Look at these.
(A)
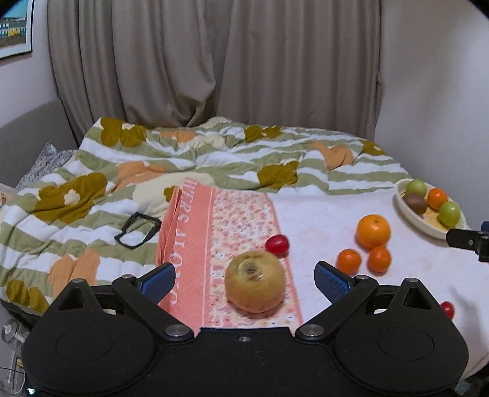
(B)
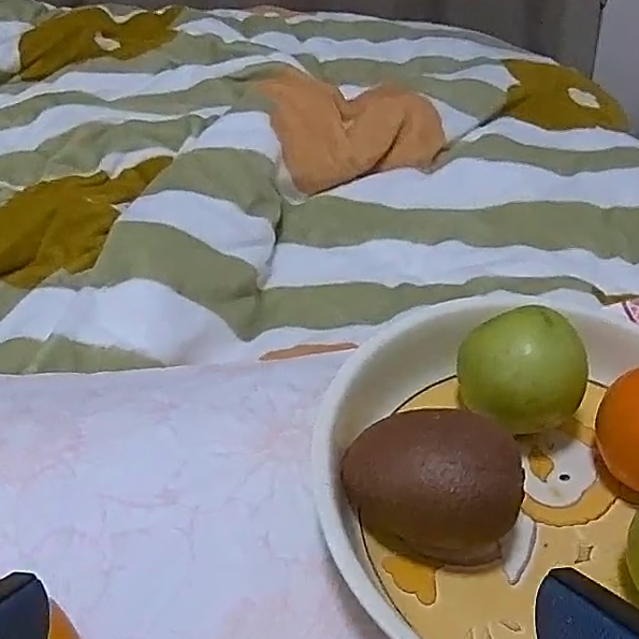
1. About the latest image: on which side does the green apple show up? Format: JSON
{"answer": "right"}
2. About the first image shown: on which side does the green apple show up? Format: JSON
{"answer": "right"}
